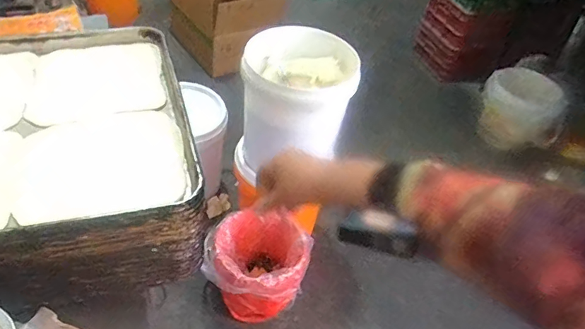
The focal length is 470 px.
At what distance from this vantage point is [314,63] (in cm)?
135.8

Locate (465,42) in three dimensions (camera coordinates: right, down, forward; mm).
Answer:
(881, -622, 2595)

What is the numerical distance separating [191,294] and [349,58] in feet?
2.727

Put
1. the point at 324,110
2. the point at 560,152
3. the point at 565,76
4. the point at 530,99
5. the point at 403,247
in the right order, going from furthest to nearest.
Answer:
the point at 565,76 → the point at 560,152 → the point at 530,99 → the point at 324,110 → the point at 403,247

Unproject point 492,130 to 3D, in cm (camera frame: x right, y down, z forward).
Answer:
(92.3, -15.4, 233.0)

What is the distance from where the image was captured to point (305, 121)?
120.7 centimetres

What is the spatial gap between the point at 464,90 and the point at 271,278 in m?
1.914

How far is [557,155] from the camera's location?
7.669ft

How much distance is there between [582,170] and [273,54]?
1.782 meters

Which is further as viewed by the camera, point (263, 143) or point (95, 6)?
point (95, 6)

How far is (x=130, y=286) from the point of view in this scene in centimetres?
57.7

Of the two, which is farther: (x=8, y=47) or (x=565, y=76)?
(x=565, y=76)

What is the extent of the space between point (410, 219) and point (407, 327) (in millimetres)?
1188

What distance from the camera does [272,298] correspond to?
1.284 meters

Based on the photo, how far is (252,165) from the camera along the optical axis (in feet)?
4.617

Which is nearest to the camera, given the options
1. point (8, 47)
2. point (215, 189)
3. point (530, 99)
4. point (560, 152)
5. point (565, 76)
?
point (8, 47)

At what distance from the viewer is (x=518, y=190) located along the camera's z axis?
39.3cm

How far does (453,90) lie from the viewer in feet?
9.068

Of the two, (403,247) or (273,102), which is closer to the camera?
(403,247)

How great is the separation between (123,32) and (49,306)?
451mm

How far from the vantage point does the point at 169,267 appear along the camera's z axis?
0.577 meters

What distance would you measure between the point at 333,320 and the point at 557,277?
1.280m

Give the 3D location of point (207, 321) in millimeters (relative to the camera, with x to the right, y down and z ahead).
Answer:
(-257, 474, 1383)
